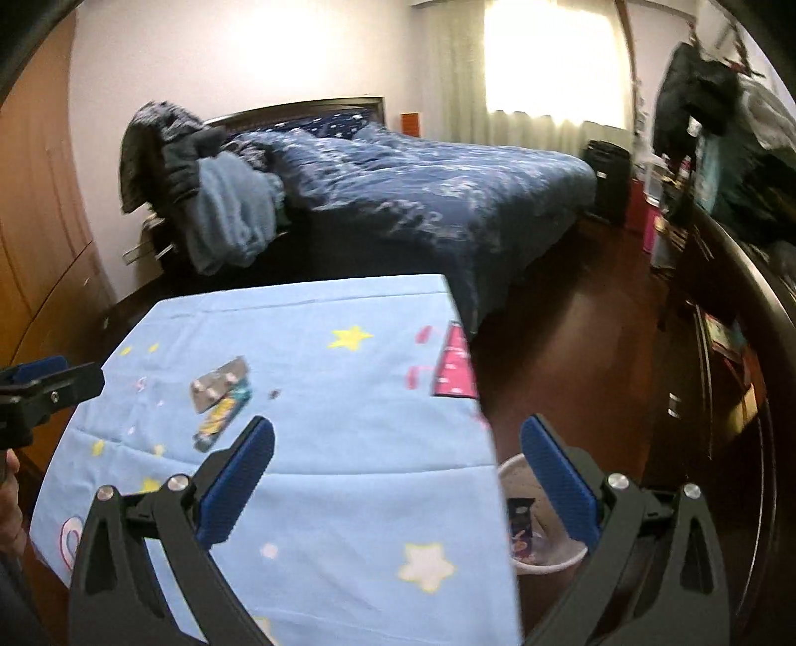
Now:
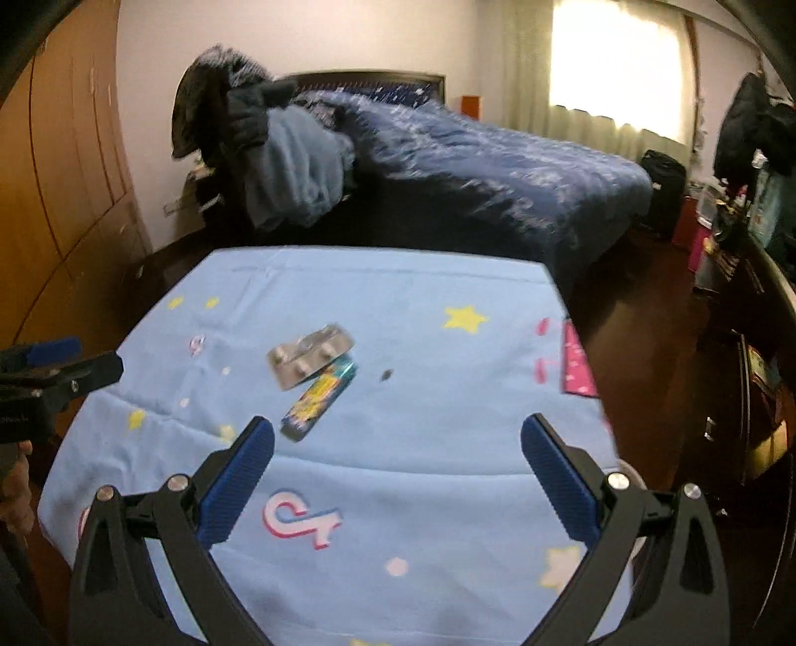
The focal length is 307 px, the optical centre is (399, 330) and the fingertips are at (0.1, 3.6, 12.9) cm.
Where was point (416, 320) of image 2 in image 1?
[308, 344]
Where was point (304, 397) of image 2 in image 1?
[210, 417]
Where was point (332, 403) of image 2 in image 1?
[232, 421]
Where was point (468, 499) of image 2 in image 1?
[331, 496]
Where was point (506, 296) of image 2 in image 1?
[395, 311]
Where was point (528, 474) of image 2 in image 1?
[391, 473]
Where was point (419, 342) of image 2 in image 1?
[306, 363]
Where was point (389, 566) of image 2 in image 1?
[263, 549]
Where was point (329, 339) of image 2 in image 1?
[232, 369]
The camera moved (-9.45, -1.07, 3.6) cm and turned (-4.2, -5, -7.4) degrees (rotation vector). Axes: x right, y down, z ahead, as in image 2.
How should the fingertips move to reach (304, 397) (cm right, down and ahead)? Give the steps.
Match in image 1: (210, 417)
Lens distortion: too large to triangulate
Estimated depth ≈ 23.3 cm
Right of the camera ≈ -7.6 cm
Down from the camera ≈ 5.4 cm
From the fingertips = (right, down, depth) - fingertips = (-7.6, 5.4, 23.3) - (0.1, 3.6, 12.9) = (-7.7, 1.8, 10.4) cm
Between the fingers? no
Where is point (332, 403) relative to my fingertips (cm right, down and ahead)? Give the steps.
Match in image 1: (232, 421)
Lens distortion: too large to triangulate
Estimated depth ≈ 24.1 cm
Right of the camera ≈ -5.4 cm
Down from the camera ≈ 6.0 cm
From the fingertips = (right, down, depth) - fingertips = (-5.4, 6.0, 24.1) - (0.1, 3.6, 12.9) = (-5.5, 2.4, 11.2) cm
Between the fingers? no
